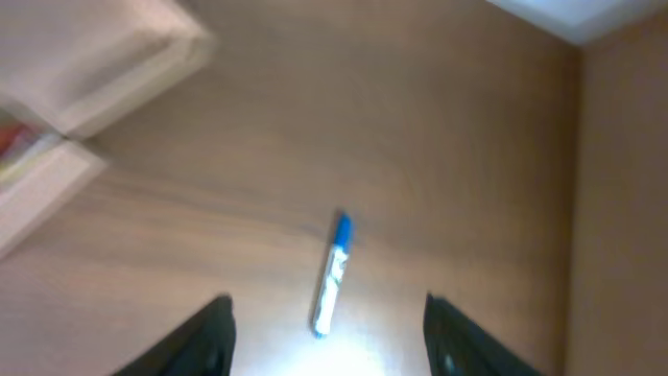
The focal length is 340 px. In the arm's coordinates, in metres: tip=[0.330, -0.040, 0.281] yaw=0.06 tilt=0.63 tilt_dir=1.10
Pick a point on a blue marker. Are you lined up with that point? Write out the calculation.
Blue marker: at (339, 251)
Spot straight below the gripper: (238, 245)
Gap right in the picture ≈ 0.114 m
Gap up in the picture ≈ -0.008 m
Picture right, in the arm's axes = (cos(yaw), sin(yaw)) = (cos(0.06), sin(0.06)) = (0.998, 0.060)
Picture up, in the arm's axes = (-sin(yaw), cos(yaw)) = (-0.060, 0.998)
Move = gap right × picture right + gap up × picture up = 0.114 × (0.998, 0.060) + (-0.008) × (-0.060, 0.998) = (0.114, -0.001) m
Goal = tip + move = (0.330, -0.040) + (0.114, -0.001) = (0.444, -0.041) m
Length of the move = √(0.114² + (-0.001)²) = 0.114 m
Lined up (within 0.02 m)? 0.114 ≥ 0.02, so no
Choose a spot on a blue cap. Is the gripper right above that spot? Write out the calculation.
Blue cap: at (344, 228)
Spot straight below the gripper: (238, 245)
Gap right in the picture ≈ 0.121 m
Gap up in the picture ≈ 0.019 m
Picture right, in the arm's axes = (cos(yaw), sin(yaw)) = (cos(0.06), sin(0.06)) = (0.998, 0.060)
Picture up, in the arm's axes = (-sin(yaw), cos(yaw)) = (-0.060, 0.998)
Move = gap right × picture right + gap up × picture up = 0.121 × (0.998, 0.060) + 0.019 × (-0.060, 0.998) = (0.120, 0.026) m
Goal = tip + move = (0.330, -0.040) + (0.120, 0.026) = (0.450, -0.014) m
Length of the move = √(0.120² + 0.026²) = 0.123 m
Lined up (within 0.02 m)? 0.123 ≥ 0.02, so no
